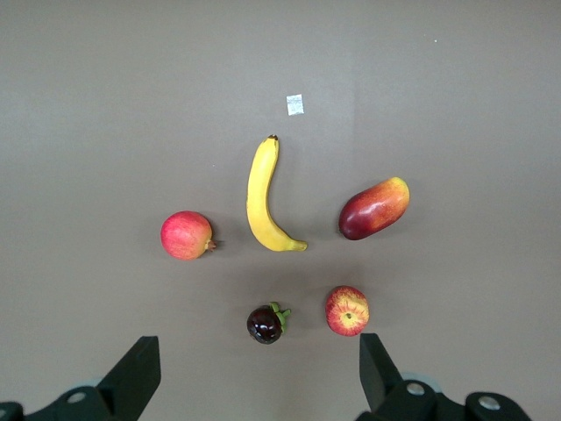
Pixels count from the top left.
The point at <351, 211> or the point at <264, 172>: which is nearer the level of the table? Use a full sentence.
The one that's lower is the point at <264, 172>.
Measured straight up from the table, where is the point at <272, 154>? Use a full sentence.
The point at <272, 154> is 2.3cm above the table.
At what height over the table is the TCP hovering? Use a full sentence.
To bring its tips level with the table, the hand must descend 40.4cm.
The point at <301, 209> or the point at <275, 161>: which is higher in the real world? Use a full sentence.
Of the point at <301, 209> and the point at <275, 161>, the point at <275, 161> is higher.
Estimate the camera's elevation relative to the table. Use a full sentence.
The camera is 55.3cm above the table.
